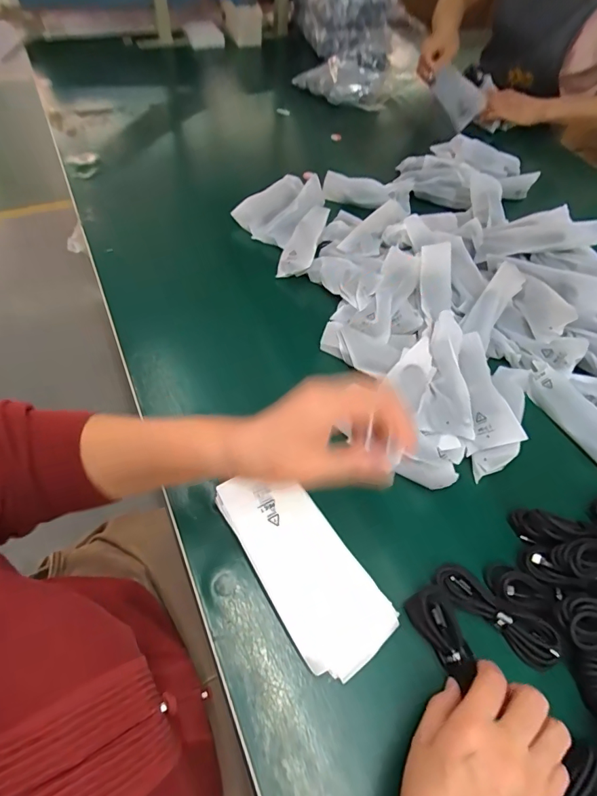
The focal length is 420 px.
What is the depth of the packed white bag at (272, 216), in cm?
67.2
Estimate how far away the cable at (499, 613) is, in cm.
37.3
